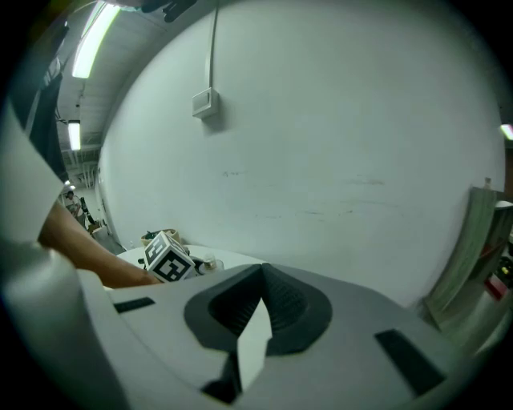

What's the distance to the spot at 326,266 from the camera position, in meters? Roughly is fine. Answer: Approx. 0.36 m.
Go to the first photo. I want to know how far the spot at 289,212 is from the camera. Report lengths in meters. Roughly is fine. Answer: Approx. 0.36 m.
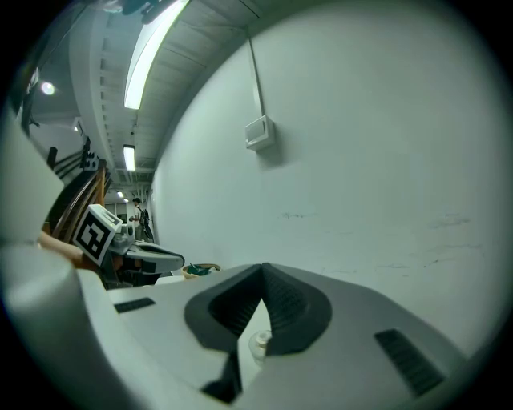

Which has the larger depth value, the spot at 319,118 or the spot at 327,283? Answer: The spot at 319,118.
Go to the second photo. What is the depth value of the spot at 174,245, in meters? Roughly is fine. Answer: Approx. 1.21 m.
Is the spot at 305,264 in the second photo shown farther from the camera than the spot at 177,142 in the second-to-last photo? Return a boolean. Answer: False
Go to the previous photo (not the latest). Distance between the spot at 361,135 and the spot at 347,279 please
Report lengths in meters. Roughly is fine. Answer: Approx. 0.48 m.
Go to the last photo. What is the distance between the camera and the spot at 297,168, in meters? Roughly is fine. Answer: Approx. 0.32 m.
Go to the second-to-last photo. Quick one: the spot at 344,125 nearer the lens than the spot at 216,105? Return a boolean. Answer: True
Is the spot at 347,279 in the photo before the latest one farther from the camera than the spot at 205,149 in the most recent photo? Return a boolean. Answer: False
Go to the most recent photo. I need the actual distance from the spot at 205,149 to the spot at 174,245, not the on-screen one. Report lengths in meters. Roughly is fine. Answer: Approx. 1.20 m.
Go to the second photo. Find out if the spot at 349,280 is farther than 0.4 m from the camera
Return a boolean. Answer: False
